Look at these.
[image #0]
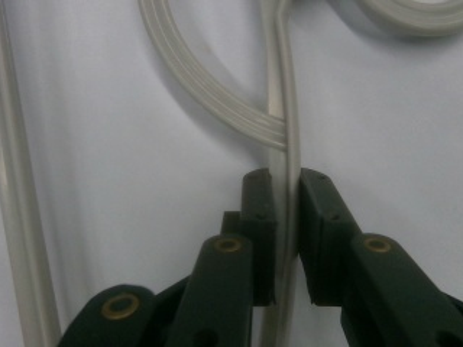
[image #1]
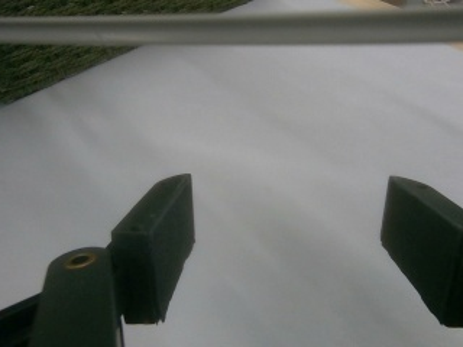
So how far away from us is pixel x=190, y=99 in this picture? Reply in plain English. Looks like 31.1 cm.
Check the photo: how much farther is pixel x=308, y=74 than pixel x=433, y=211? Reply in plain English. Depth difference is 25.4 cm.
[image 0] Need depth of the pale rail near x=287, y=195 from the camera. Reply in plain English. Roughly 9.0 cm from the viewpoint.
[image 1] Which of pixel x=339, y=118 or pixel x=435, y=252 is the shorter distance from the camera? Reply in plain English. Pixel x=435, y=252, it seems.
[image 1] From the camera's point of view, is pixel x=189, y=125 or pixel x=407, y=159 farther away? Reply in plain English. Probably pixel x=189, y=125.
